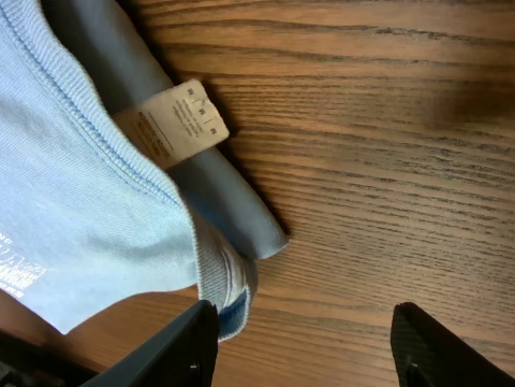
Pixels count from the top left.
<question>Looking down the gripper's axis, how far ahead of the tips is the small pale tag at column 172, row 127? Reply in plain English.</question>
<answer>Roughly 6.3 cm.</answer>
<question>By how much, and which way, is the small pale tag at column 172, row 127 off to the side of the gripper? Reply in plain English.</question>
<answer>5.2 cm left.</answer>
